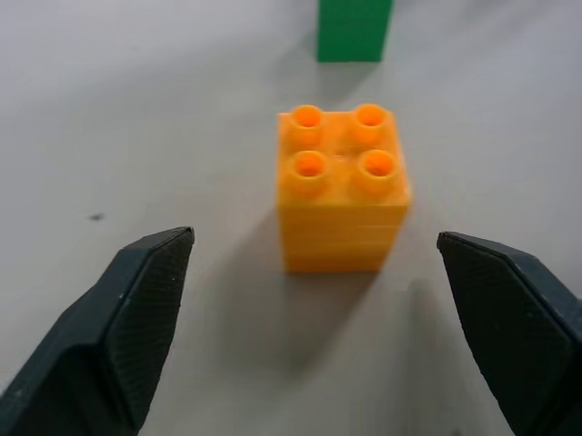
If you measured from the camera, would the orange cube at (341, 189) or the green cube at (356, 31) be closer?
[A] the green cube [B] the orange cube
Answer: B
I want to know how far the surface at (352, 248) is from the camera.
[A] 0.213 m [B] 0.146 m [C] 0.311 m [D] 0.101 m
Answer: D
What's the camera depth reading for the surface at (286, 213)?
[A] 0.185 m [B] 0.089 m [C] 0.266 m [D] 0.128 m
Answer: B
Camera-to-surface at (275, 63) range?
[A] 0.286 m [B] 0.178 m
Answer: B
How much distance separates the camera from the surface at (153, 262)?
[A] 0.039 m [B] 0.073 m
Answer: B
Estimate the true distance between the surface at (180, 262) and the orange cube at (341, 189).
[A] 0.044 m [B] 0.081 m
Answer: A
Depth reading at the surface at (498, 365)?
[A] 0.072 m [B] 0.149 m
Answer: A
